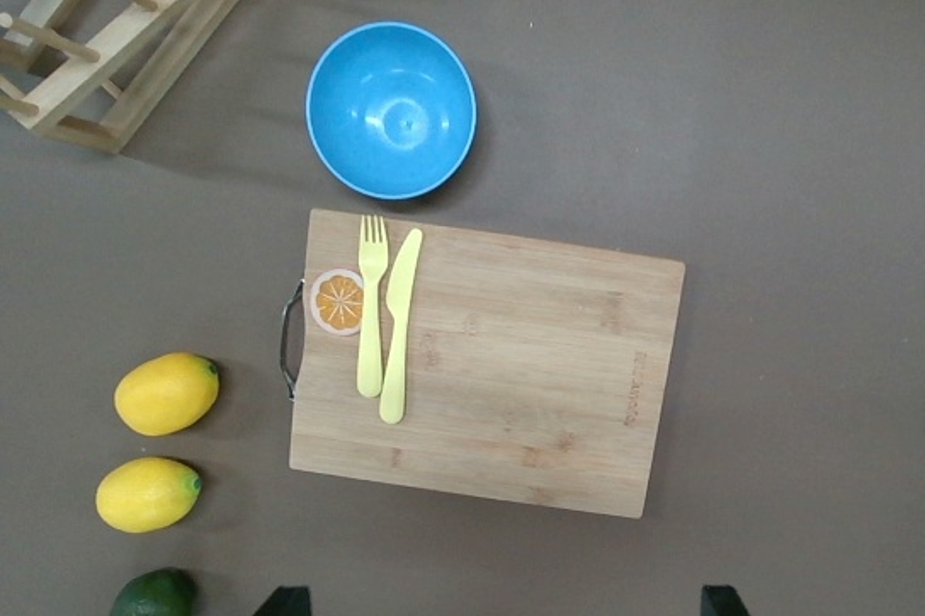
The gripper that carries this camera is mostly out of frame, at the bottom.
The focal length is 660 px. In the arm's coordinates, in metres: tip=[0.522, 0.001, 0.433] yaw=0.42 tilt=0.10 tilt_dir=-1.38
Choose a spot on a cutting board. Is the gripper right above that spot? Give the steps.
Cutting board: pixel (541, 339)
Where the gripper would land: (548, 333)
Offset right in the picture: about -0.006 m
Offset up in the picture: about -0.005 m
Picture right, in the arm's axes = (cos(yaw), sin(yaw)) = (cos(0.42), sin(0.42)) = (0.913, 0.408)
Picture up, in the arm's axes = (-sin(yaw), cos(yaw)) = (-0.408, 0.913)
Move = offset right * picture right + offset up * picture up = -0.006 * (0.913, 0.408) + (-0.005) * (-0.408, 0.913) = (-0.003, -0.007) m
Goal = tip + move = (0.522, 0.001) + (-0.003, -0.007) = (0.519, -0.006) m
Length of the move = sqrt((-0.003)^2 + (-0.007)^2) = 0.008 m
Lined up (within 0.02 m)? 0.008 < 0.02, so yes
